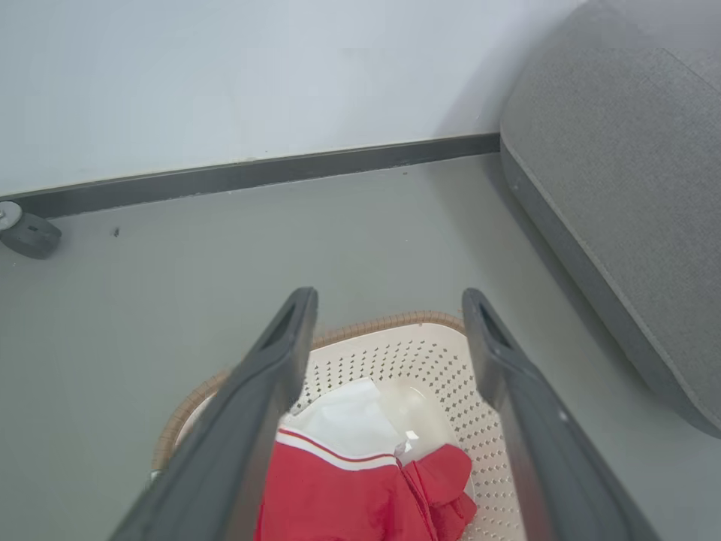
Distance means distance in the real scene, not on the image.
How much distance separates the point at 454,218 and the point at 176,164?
1.398 feet

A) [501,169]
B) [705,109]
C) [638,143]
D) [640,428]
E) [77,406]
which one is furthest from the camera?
[501,169]

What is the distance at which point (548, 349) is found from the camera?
0.507 metres

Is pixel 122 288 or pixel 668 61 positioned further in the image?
pixel 122 288

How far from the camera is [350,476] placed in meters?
0.384

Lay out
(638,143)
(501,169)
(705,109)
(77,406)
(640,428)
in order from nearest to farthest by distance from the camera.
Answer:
1. (705,109)
2. (638,143)
3. (77,406)
4. (640,428)
5. (501,169)

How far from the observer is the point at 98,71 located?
0.383m

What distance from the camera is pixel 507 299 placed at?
1.764 feet

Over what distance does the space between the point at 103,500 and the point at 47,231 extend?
0.326 m

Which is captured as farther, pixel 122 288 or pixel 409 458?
pixel 122 288

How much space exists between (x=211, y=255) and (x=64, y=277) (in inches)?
7.05

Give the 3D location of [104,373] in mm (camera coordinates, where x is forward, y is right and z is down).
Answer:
(433, -294, 119)

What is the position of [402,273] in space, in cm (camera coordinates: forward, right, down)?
(54.0, 6.2, 0.6)

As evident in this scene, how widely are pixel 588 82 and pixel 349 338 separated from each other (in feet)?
1.327

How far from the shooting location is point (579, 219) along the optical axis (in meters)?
0.456

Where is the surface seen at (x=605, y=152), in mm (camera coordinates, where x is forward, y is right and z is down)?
(402, 287, -139)

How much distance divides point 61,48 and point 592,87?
0.566 metres

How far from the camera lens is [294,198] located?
1.911 feet

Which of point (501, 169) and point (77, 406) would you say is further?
point (501, 169)

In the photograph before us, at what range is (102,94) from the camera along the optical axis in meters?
0.404

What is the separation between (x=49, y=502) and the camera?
370 millimetres

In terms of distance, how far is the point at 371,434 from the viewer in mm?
421

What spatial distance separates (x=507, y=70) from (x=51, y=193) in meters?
0.670
